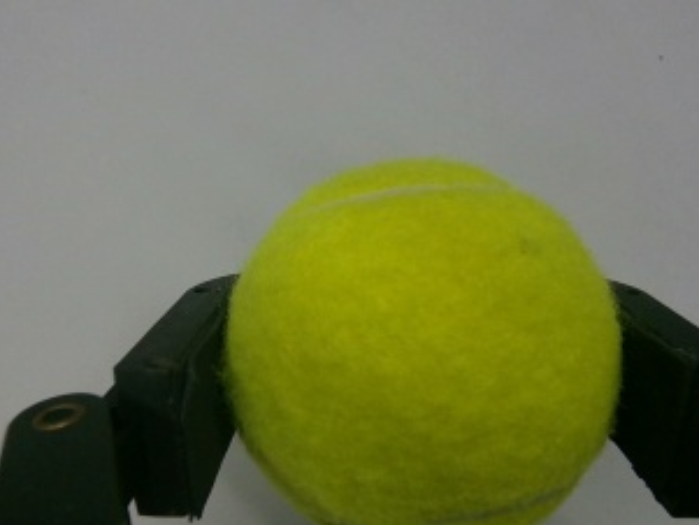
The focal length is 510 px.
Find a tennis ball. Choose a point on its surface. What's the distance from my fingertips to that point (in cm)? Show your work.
Where the fingertips would meet: at (408, 307), depth: about 11.2 cm
Tennis ball: at (421, 372), depth: about 6.4 cm
Ahead = object depth - fingertip depth = 6.4 - 11.2 = -4.8 cm
Right of the fingertips: about -0.2 cm
Down from the fingertips: about 0.5 cm
Distance = sqrt(ahead^2 + right^2 + down^2) = sqrt((-4.8)^2 + (-0.2)^2 + 0.5^2) = 4.8 cm
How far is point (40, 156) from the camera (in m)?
0.171
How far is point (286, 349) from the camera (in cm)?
6.9
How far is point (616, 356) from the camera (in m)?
0.077
